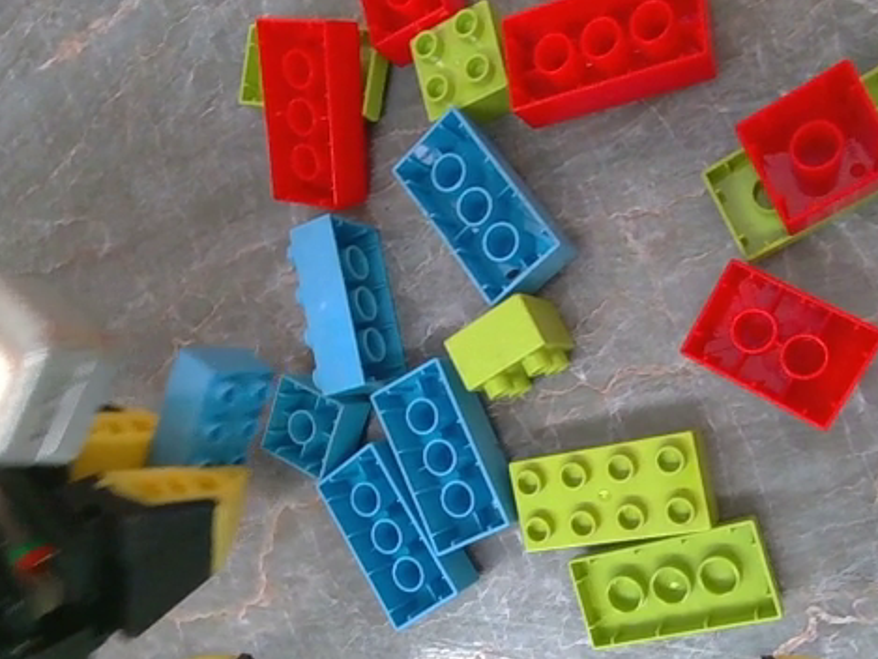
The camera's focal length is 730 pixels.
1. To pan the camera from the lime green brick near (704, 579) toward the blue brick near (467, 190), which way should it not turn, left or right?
Right.
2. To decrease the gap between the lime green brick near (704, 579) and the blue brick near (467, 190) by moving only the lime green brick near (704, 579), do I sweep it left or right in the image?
Left.
